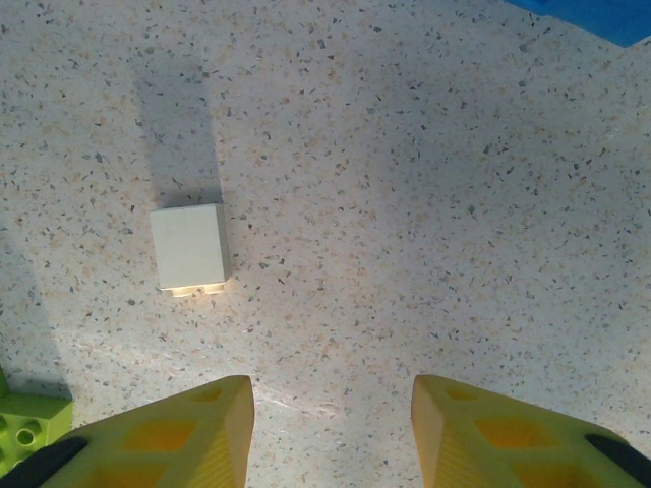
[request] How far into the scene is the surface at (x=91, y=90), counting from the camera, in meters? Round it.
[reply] 0.19 m
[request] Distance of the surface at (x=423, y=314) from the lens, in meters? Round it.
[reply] 0.21 m
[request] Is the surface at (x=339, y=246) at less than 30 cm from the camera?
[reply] yes
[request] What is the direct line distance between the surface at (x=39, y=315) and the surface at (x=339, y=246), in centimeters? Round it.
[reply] 16 cm
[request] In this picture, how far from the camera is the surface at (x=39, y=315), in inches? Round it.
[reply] 8 in
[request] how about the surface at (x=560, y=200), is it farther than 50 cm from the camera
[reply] no
